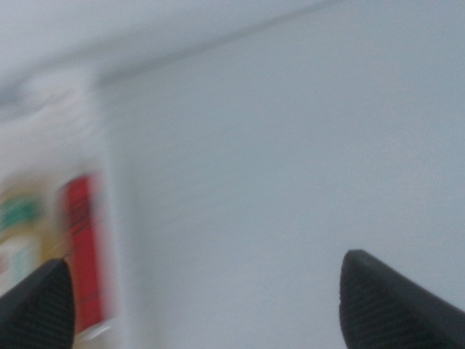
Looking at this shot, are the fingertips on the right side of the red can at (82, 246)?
Yes

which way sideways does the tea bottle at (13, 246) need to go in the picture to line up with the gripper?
Right

